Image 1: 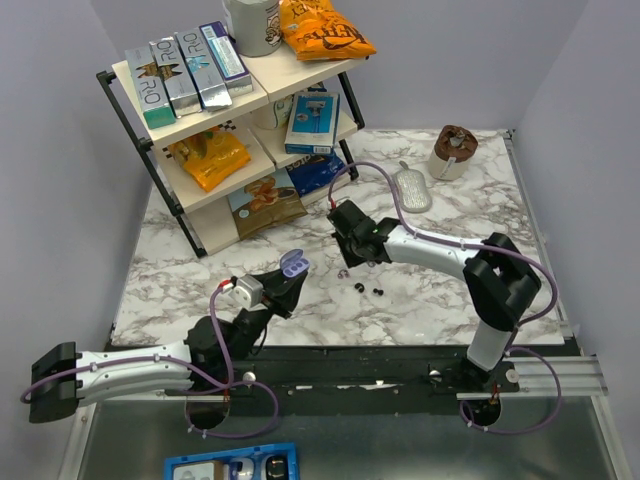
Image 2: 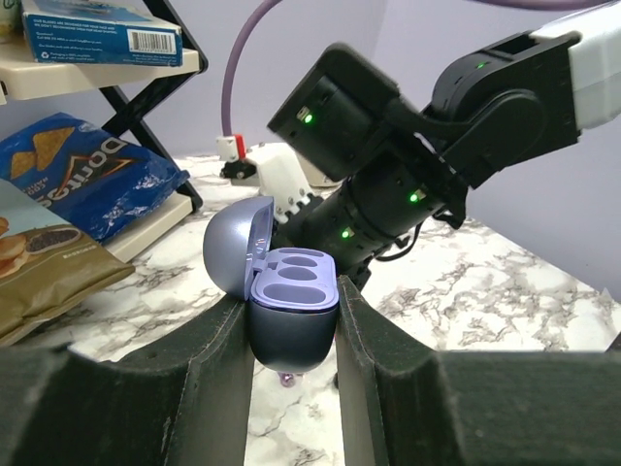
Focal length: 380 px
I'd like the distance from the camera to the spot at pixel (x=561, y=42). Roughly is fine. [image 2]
19 cm
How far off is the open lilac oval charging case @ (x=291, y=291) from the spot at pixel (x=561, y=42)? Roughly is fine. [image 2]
19 cm
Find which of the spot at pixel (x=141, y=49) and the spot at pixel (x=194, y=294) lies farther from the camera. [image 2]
The spot at pixel (x=194, y=294)
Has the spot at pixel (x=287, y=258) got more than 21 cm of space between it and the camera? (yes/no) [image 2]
No
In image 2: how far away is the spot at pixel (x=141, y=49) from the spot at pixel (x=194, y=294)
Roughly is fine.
26 cm
